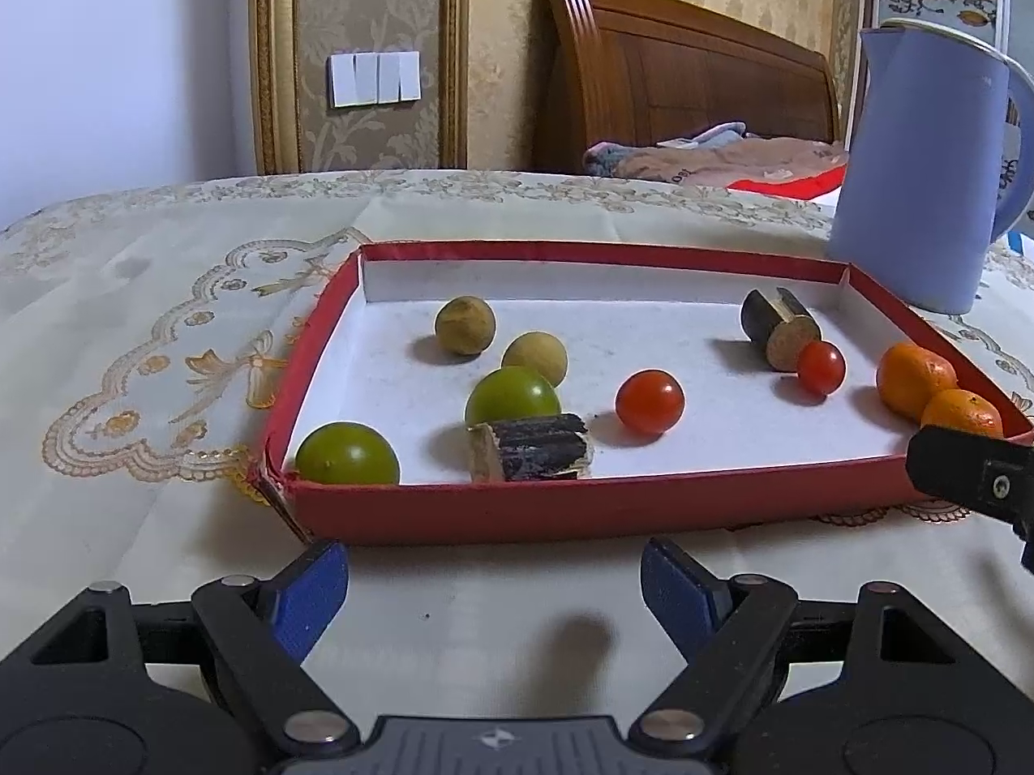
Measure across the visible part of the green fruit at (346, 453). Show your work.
Real size ≈ 3.1 cm
Edge pixels: (295, 453), (393, 453)
Size in pixels = 393 - 295 = 98 px
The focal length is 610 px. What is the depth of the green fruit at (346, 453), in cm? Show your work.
Depth = focal length * real size / size in pixels = 610 * 3.1 / 98 = 19.3 cm
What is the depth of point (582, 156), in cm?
117.0
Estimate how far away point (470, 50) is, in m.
1.040
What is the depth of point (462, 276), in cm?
33.5
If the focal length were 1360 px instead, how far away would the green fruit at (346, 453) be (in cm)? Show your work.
Depth = focal length * real size / size in pixels = 1360 * 3.1 / 98 = 43.0 cm
